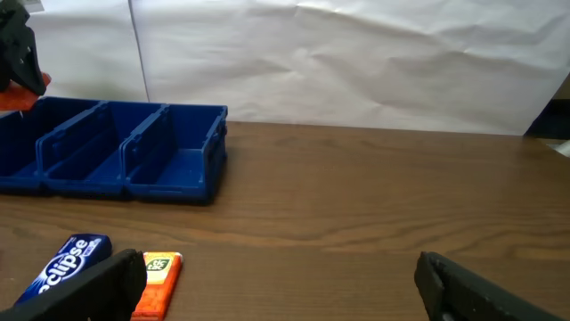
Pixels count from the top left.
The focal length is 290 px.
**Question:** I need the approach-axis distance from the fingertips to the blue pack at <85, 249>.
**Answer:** Approx. 5.1 inches.

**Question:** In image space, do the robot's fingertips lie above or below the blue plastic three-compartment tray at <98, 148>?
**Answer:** Below.

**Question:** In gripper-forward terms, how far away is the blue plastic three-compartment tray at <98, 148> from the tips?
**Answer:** Approx. 12.7 inches.

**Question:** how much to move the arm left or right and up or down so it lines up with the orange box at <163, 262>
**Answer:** Left 4.7 inches / down 5.7 inches.

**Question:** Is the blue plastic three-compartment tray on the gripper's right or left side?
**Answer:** Left.

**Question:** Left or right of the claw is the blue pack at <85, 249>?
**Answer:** Left.

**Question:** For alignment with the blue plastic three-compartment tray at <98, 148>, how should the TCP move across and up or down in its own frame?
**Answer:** Left 11.4 inches / down 4.6 inches.

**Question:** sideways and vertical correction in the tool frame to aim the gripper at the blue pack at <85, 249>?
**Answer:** Left 7.6 inches / down 5.2 inches.

